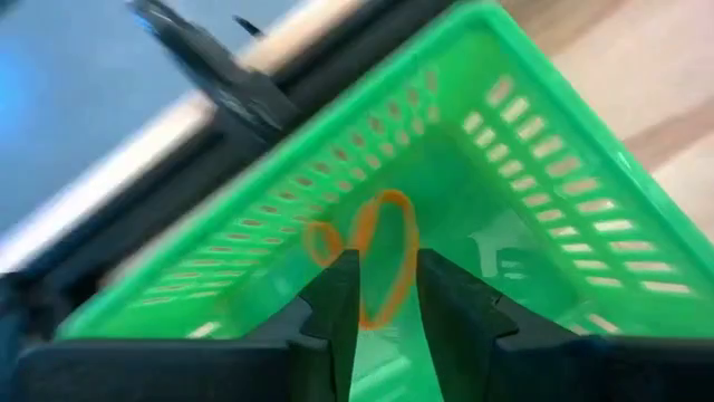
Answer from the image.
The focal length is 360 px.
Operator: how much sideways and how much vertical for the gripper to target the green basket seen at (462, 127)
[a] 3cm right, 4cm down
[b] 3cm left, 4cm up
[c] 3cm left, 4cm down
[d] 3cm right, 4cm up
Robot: d
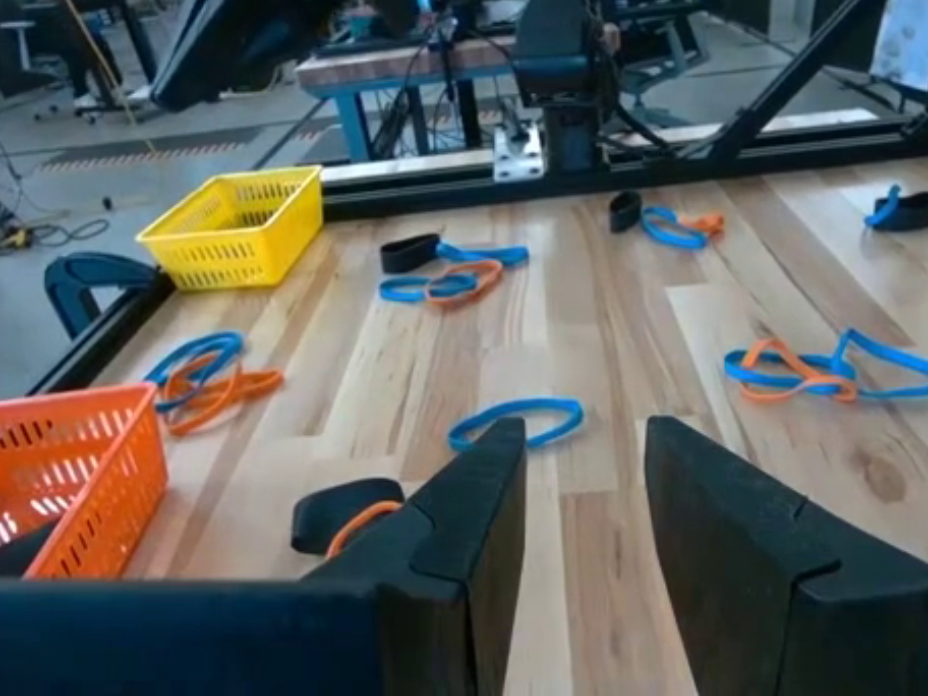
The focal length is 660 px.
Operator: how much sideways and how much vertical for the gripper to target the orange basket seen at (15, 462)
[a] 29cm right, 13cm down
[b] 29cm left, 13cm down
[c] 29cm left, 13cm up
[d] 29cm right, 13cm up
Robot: b
